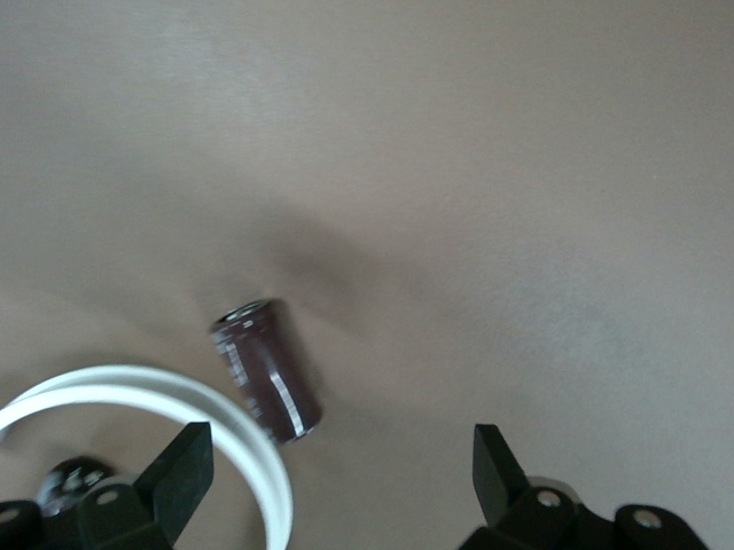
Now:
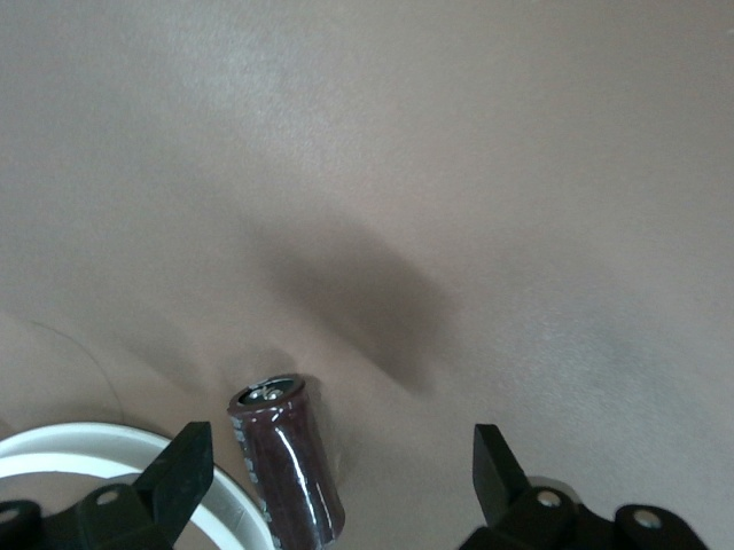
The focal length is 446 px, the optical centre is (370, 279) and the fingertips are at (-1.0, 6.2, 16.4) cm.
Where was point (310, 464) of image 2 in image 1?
[285, 369]
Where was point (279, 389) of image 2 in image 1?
[252, 308]
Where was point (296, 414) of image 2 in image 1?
[268, 327]
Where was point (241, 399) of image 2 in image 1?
[220, 320]
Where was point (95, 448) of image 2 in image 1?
[108, 381]
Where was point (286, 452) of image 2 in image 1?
[264, 357]
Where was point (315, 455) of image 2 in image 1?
[290, 360]
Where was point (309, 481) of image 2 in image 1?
[287, 380]
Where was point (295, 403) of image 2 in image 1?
[266, 316]
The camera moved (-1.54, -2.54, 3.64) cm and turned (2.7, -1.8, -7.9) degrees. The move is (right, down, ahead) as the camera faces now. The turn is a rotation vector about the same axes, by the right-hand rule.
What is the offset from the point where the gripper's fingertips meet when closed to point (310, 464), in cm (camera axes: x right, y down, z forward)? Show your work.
Same point in image 1: (285, 369)
Lens distortion: small
Without the rotation = (285, 369) rotated by (-2.7, 1.8, 7.9) degrees = (286, 379)
Parallax in y = 379 − 464 = -85 px
Pixels from centre = 379 − 279 = 100 px
Depth = (focal length × move down − pixels from centre × move ahead) ÷ parallax = (446 × (-2.54) − 100 × 3.64) ÷ (-85) = (-1132.84 − 364) ÷ (-85) = -1496.84 ÷ (-85) = 17.6 cm
Right of the camera = (x − centre x) × depth ÷ focal length = (310 − 370) × 17.6 ÷ 446 = -2.4 cm
Down from the camera = (y − centre y) × depth ÷ focal length = (464 − 279) × 17.6 ÷ 446 = 7.3 cm
Offset = (right, down, depth) − fingertips = (-2.4, 7.3, 17.6) − (-1.0, 6.2, 16.4) = (-1.4, 1.1, 1.2) cm
Is that point where the fingertips would close? maybe
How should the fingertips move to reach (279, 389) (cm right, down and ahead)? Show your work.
Same point in image 1: (252, 308)
Lens distortion: small
Without the rotation = (252, 308) rotated by (-2.7, 1.8, 7.9) degrees = (262, 313)
Parallax in y = 313 − 389 = -76 px
Pixels from centre = 313 − 279 = 34 px
Depth = (focal length × move down − pixels from centre × move ahead) ÷ parallax = (446 × (-2.54) − 34 × 3.64) ÷ (-76) = (-1132.84 − 123.76) ÷ (-76) = -1256.6 ÷ (-76) = 16.5 cm
Right of the camera = (x − centre x) × depth ÷ focal length = (279 − 370) × 16.5 ÷ 446 = -3.4 cm
Down from the camera = (y − centre y) × depth ÷ focal length = (389 − 279) × 16.5 ÷ 446 = 4.1 cm
Offset = (right, down, depth) − fingertips = (-3.4, 4.1, 16.5) − (-1.0, 6.2, 16.4) = (-2.4, -2.1, 0.1) cm
Is that point where the fingertips would close? no
